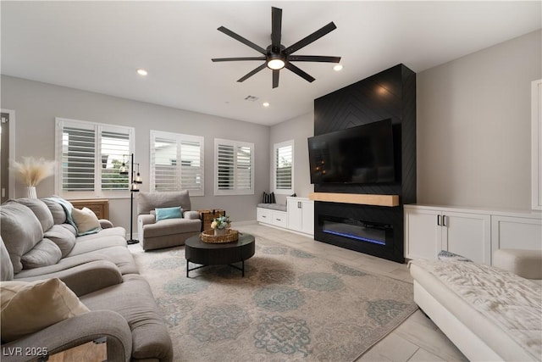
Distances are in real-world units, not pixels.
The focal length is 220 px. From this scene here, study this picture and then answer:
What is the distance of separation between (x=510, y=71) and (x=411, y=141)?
1.35m

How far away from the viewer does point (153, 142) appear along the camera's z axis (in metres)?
5.08

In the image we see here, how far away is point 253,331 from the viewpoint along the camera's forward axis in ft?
5.83

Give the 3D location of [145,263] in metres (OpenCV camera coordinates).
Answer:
(-1.92, 1.25, 3.32)

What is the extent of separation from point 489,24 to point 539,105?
114 centimetres

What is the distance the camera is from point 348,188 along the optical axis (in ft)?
13.6

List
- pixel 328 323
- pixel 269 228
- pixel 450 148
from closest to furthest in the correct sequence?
pixel 328 323 < pixel 450 148 < pixel 269 228

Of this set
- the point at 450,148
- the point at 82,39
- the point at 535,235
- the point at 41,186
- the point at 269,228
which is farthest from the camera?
the point at 269,228

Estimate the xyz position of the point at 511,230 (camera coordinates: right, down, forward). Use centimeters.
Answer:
(274, 56, 249)

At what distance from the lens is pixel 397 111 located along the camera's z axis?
338 cm

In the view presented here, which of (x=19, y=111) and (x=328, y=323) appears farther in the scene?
(x=19, y=111)

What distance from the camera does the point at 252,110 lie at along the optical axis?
18.2ft

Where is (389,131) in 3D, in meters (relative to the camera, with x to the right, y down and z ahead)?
(1.80, -0.74, 3.31)

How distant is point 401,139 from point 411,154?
0.39 metres

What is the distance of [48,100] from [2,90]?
1.80ft

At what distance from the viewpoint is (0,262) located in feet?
4.07

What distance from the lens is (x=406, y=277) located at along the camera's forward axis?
2.83 m

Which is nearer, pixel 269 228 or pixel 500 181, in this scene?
pixel 500 181

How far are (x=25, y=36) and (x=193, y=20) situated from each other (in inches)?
87.1

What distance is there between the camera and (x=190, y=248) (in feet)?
9.07

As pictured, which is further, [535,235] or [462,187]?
[462,187]

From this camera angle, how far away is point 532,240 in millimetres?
2373

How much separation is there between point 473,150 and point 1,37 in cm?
651
